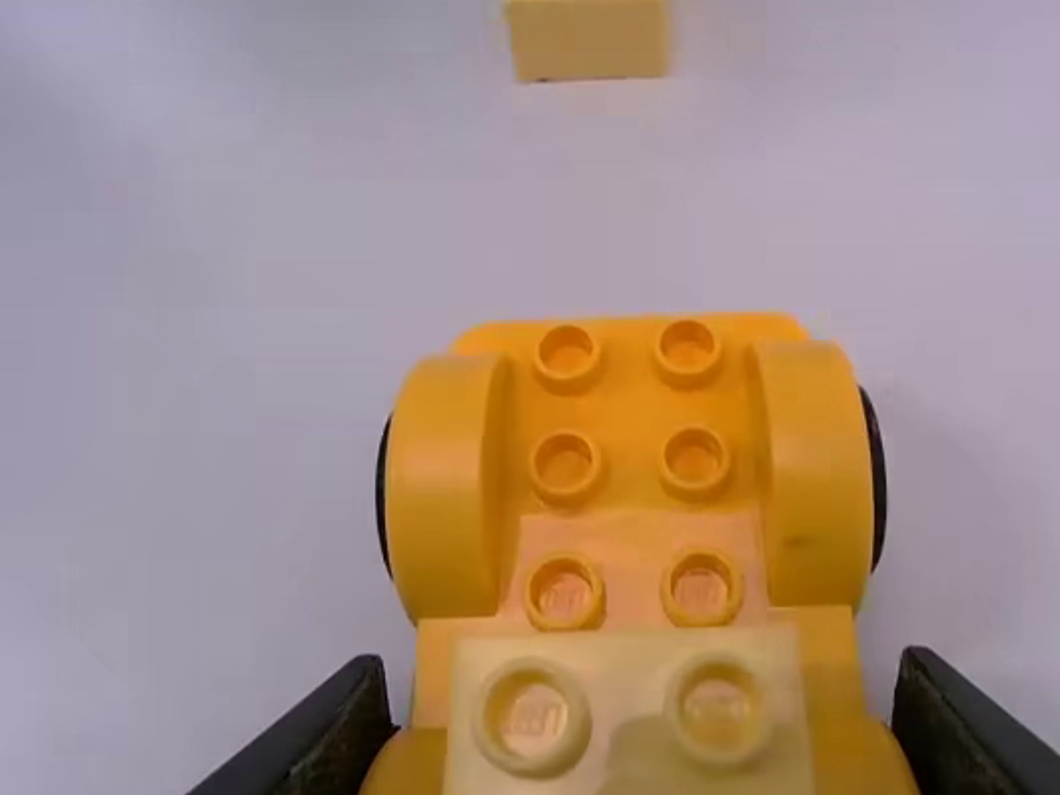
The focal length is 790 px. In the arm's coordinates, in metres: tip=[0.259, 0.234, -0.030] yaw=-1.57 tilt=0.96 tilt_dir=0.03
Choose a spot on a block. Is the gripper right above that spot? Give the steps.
Block: pixel (587, 12)
Going straight down, the gripper lands at: (647, 700)
Gap right in the image ≈ -0.010 m
Gap up in the image ≈ 0.123 m
Image right, in the arm's axes = (cos(yaw), sin(yaw)) = (cos(-1.57), sin(-1.57)) = (0.001, -1.000)
Image up, in the arm's axes = (-sin(yaw), cos(yaw)) = (1.000, 0.001)
Move = gap right * image right + gap up * image up = -0.010 * (0.001, -1.000) + 0.123 * (1.000, 0.001) = (0.123, 0.010) m
New position = tip + move = (0.259, 0.234) + (0.123, 0.010) = (0.382, 0.244) m
Length of the move = sqrt(0.123^2 + 0.010^2) = 0.123 m
Lined up (within 0.02 m)? 0.123 >= 0.02, so no
